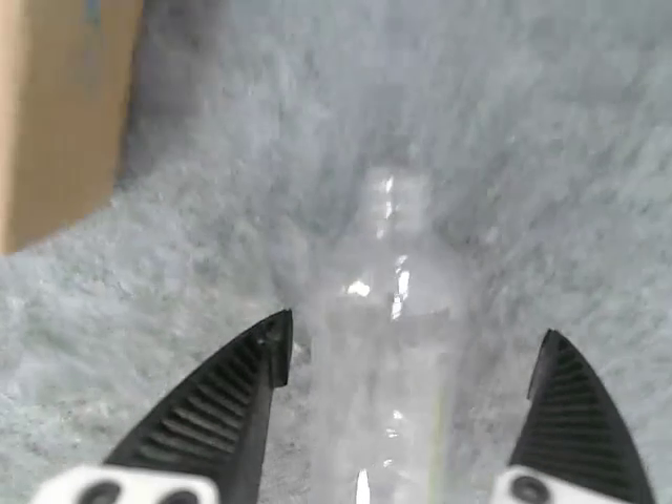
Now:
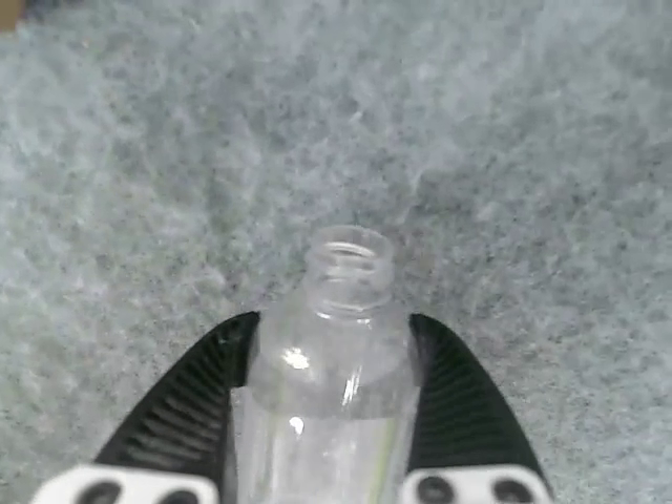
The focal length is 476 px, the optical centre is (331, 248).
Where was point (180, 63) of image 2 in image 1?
[233, 191]
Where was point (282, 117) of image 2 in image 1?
[317, 207]
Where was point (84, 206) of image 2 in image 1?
[179, 318]
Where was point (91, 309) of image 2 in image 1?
hidden
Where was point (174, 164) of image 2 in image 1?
[243, 266]
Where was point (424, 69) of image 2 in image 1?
[414, 144]
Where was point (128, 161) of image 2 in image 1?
[208, 274]
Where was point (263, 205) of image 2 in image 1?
[318, 278]
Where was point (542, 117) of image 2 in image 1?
[513, 153]
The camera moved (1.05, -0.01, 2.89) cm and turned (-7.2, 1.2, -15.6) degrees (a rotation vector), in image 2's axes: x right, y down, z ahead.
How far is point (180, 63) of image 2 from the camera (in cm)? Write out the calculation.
Same point in image 1: (233, 191)
Lens distortion: small
With the camera's turn undone = (233, 191) rotated by (7.2, -1.2, 15.6) degrees = (248, 103)
Disparity in x = 248 - 180 = 68 px
Pixels from centre = 248 - 331 = -83 px
Depth = (focal length × move right - pixels from centre × move ahead) / disparity = (476 × 1.05 - (-83) × 2.89) / 68 = (499.8 - (-239.87)) / 68 = 739.67 / 68 = 10.9 cm
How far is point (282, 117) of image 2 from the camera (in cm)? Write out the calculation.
Same point in image 1: (317, 207)
Lens distortion: small
With the camera's turn undone = (317, 207) rotated by (7.2, -1.2, 15.6) degrees = (327, 143)
Disparity in x = 327 - 282 = 45 px
Pixels from centre = 327 - 331 = -4 px
Depth = (focal length × move right - pixels from centre × move ahead) / disparity = (476 × 1.05 - (-4) × 2.89) / 45 = (499.8 - (-11.56)) / 45 = 511.36 / 45 = 11.4 cm
